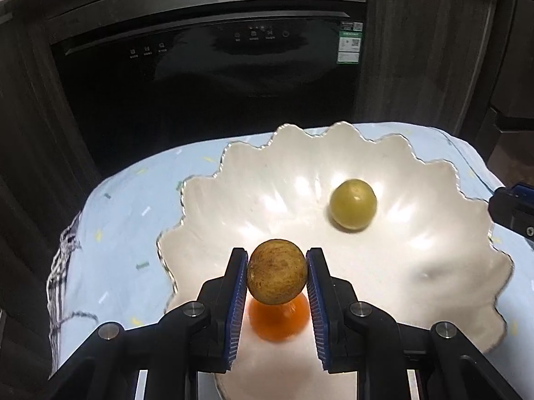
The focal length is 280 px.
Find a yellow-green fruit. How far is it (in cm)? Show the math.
Pixel: (352, 206)
Opposite edges: (339, 225), (367, 183)
Span in pixels = √((367 - 339)² + (225 - 183)²) = 50 px
Actual span ≈ 4.6 cm
Distance = focal length × actual span / span in pixels = 280 × 4.6 / 50 = 25.8 cm
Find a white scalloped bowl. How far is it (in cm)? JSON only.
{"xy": [427, 262], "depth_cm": 23.7}
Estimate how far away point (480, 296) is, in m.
0.17
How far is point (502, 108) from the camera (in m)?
0.49
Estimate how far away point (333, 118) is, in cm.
57.8
